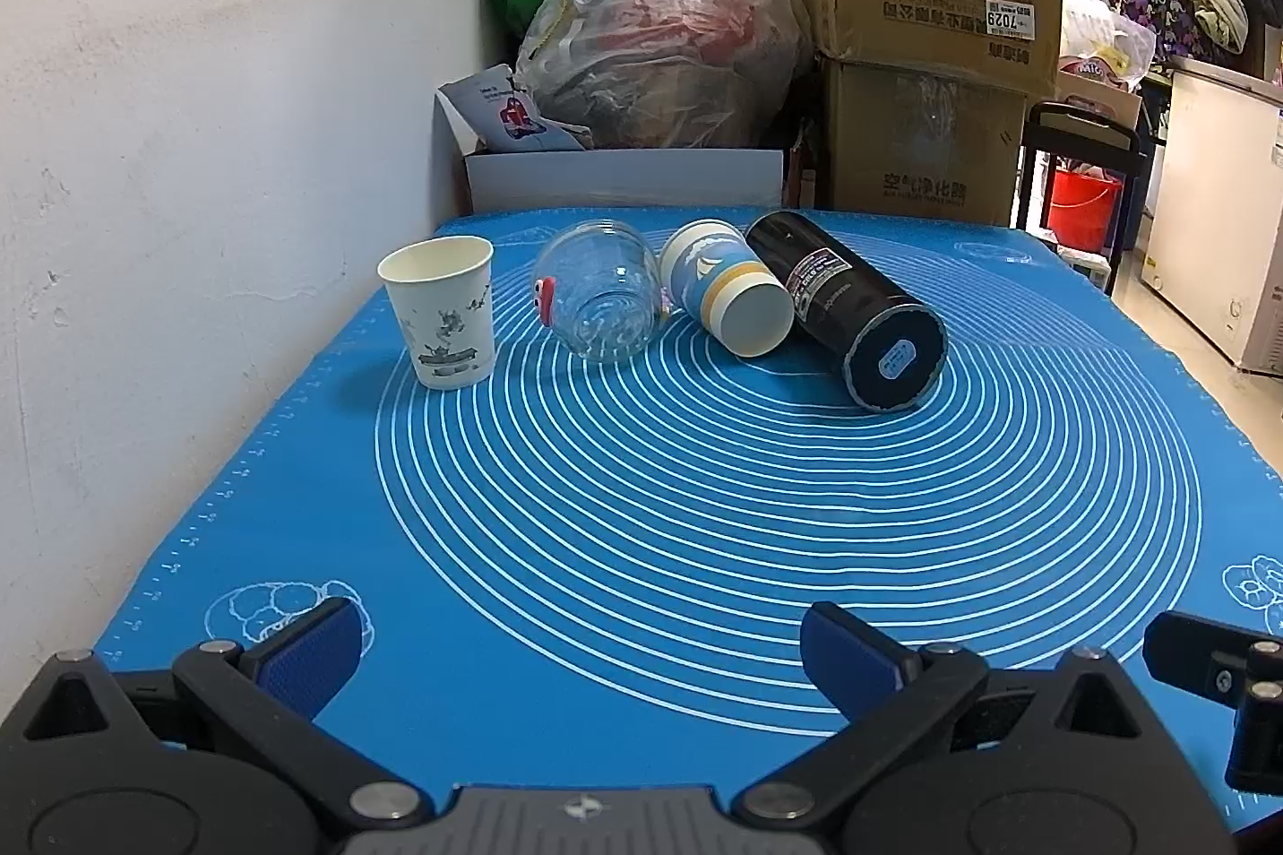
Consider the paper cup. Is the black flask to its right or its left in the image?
Right.
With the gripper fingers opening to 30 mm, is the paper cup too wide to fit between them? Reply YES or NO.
YES.
